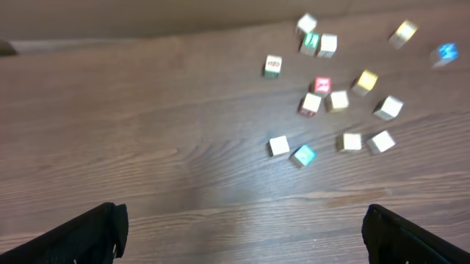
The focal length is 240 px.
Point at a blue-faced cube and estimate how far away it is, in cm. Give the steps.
Location: (304, 156)
Edges: (296, 164), (311, 149)
Span in pixels = √((311 - 296)² + (164 - 149)²) = 21 px
True span ≈ 3.9 cm
Depth = focal length · true span / span in pixels = 240 · 3.9 / 21 = 44.6 cm
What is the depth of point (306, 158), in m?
0.444
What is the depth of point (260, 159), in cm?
47.4
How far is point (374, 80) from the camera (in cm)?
47.8
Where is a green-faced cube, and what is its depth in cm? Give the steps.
Location: (311, 41)
Edges: (306, 54), (314, 33)
Span in pixels = √((314 - 306)² + (54 - 33)²) = 22 px
True span ≈ 4.6 cm
Depth = focal length · true span / span in pixels = 240 · 4.6 / 22 = 50.2 cm
